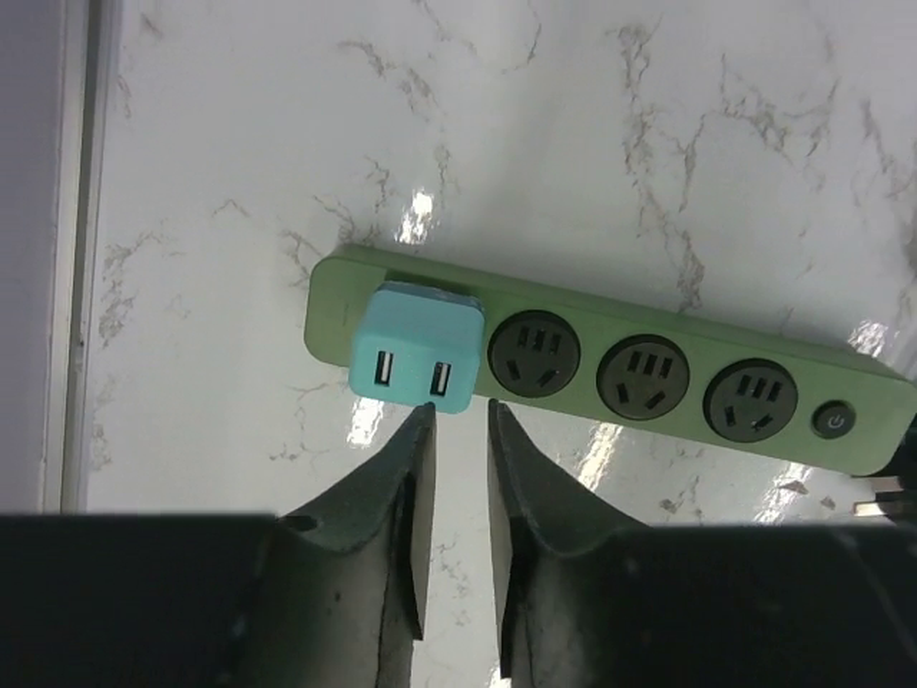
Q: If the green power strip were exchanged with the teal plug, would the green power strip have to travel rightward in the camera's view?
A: No
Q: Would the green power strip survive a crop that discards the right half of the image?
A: No
